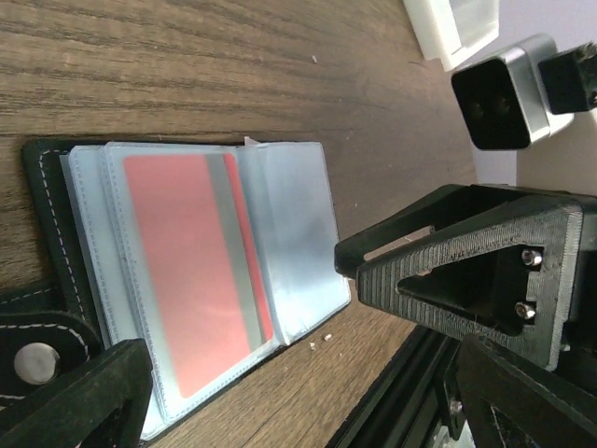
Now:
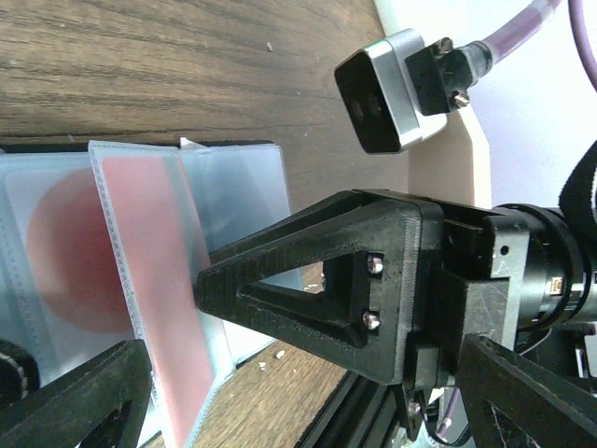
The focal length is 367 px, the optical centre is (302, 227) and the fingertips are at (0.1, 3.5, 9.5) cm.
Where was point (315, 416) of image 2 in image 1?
[360, 400]
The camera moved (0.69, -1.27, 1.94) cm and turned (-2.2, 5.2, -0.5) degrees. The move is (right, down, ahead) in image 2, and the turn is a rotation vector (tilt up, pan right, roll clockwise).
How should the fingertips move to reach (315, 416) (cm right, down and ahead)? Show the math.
In image 1: (360, 400)
Lens distortion: small
Corrected for the turn = (360, 400) rotated by (2.2, -5.2, 0.5) degrees = (324, 382)
Disparity in y = 382 - 416 = -34 px
Pixels from centre = 382 - 227 = 155 px
Depth = (focal length * move down - pixels from centre * move ahead) / disparity = (367 * (-1.27) - 155 * 1.94) / (-34) = (-466.09 - 300.7) / (-34) = -766.79 / (-34) = 22.6 cm
Right of the camera ~ 0.8 cm
Down from the camera ~ 11.8 cm
From the fingertips = (right, down, depth) - fingertips = (0.8, 11.8, 22.6) - (0.1, 3.5, 9.5) = (0.7, 8.3, 13.1) cm
Would closing now pinch that exact spot? no
